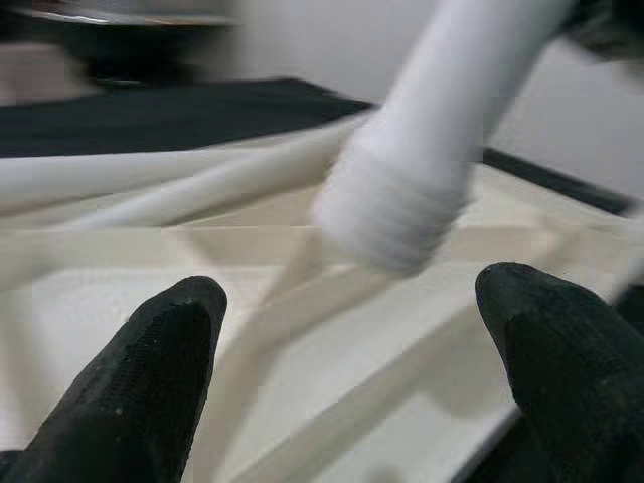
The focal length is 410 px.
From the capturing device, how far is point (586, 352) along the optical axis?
0.219ft

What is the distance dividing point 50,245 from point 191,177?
0.108 meters

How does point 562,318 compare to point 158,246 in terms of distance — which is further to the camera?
point 158,246

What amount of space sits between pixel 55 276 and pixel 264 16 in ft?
2.475

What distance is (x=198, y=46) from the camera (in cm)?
84.6

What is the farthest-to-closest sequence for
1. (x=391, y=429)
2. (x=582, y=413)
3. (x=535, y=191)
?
(x=535, y=191)
(x=391, y=429)
(x=582, y=413)

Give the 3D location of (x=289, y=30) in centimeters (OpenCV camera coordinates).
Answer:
(-7.3, -41.7, 81.5)

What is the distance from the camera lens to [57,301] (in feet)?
0.768

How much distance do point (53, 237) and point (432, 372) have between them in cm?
23.2

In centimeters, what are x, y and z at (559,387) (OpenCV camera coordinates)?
(3.9, 2.4, 6.8)

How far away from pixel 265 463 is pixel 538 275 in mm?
140

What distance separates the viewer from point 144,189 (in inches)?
12.08

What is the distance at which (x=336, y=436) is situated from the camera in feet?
0.602

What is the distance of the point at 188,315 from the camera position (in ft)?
0.263

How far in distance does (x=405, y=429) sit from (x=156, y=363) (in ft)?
0.489

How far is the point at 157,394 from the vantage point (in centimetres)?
6.5

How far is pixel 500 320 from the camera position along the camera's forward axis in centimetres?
8.3

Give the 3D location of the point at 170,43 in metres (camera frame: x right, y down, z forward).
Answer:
(-0.314, -0.398, 0.830)

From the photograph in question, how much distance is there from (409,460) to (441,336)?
0.238 feet

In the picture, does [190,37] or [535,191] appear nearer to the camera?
[535,191]

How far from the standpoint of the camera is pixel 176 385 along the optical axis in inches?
2.74

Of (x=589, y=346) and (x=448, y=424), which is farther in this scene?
(x=448, y=424)

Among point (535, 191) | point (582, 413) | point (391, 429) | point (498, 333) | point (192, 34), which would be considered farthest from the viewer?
point (192, 34)
